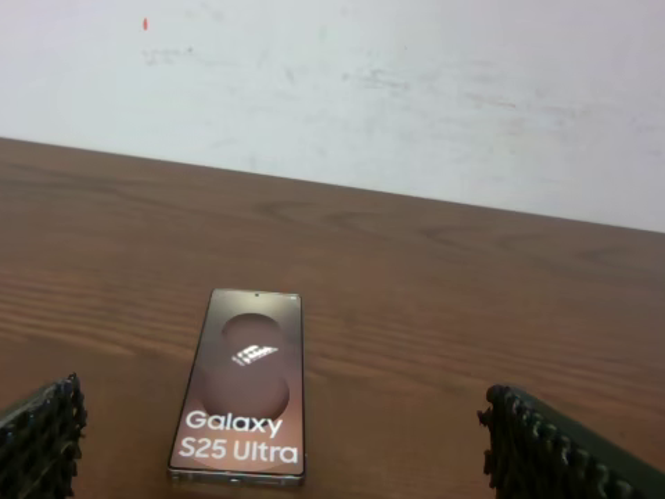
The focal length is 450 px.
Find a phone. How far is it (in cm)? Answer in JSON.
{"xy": [240, 437], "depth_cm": 26.0}
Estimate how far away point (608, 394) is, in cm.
34.6
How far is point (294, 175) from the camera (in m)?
0.605
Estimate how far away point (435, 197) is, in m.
0.622
